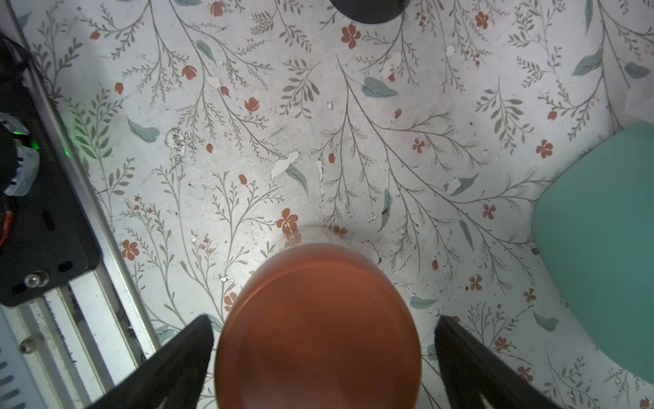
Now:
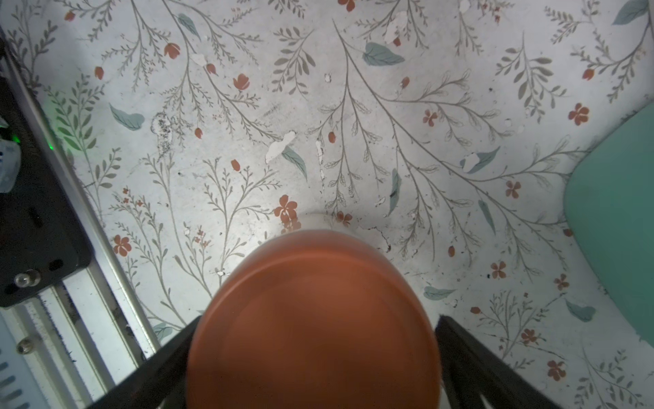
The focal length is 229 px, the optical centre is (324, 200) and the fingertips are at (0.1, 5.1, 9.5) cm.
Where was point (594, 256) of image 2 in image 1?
[556, 273]
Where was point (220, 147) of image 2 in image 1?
[229, 161]
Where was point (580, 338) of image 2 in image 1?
[545, 347]
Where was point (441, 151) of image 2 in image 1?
[428, 175]
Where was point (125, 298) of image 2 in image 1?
[130, 300]
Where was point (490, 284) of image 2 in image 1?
[468, 295]
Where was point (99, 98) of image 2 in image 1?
[118, 111]
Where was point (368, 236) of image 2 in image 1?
[361, 249]
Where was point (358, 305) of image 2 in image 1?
[358, 307]
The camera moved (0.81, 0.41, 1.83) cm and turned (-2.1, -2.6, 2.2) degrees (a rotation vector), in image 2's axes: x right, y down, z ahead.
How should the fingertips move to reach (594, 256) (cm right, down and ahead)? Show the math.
In image 1: (556, 273)
Lens distortion: small
Corrected for the turn = (556, 273) rotated by (2.1, 2.6, -2.2) degrees = (578, 258)
Parallax in x = 578 - 594 = -16 px
Pixels from centre = 578 - 324 = 254 px
Depth = (focal length · move right - pixels from centre · move ahead) / parallax = (229 · 0.81 - 254 · 1.83) / (-16) = (185.49 - 464.82) / (-16) = -279.33 / (-16) = 17.5 cm
Right of the camera ≈ 20.8 cm
Down from the camera ≈ 4.1 cm
Offset = (right, down, depth) - fingertips = (20.8, 4.1, 17.5) - (0.1, 5.1, 9.5) = (20.7, -1.0, 8.0) cm
If I closed now, would that point be between the fingertips? no
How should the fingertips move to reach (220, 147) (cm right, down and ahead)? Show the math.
In image 1: (229, 161)
Lens distortion: small
Corrected for the turn = (229, 161) rotated by (2.1, 2.6, -2.2) degrees = (239, 157)
Parallax in x = 239 - 220 = 19 px
Pixels from centre = 239 - 324 = -85 px
Depth = (focal length · move right - pixels from centre · move ahead) / parallax = (229 · 0.81 - (-85) · 1.83) / 19 = (185.49 - (-155.55)) / 19 = 341.04 / 19 = 17.9 cm
Right of the camera ≈ -8.1 cm
Down from the camera ≈ -3.9 cm
Offset = (right, down, depth) - fingertips = (-8.1, -3.9, 17.9) - (0.1, 5.1, 9.5) = (-8.2, -9.0, 8.4) cm
If I closed now, would that point be between the fingertips? no
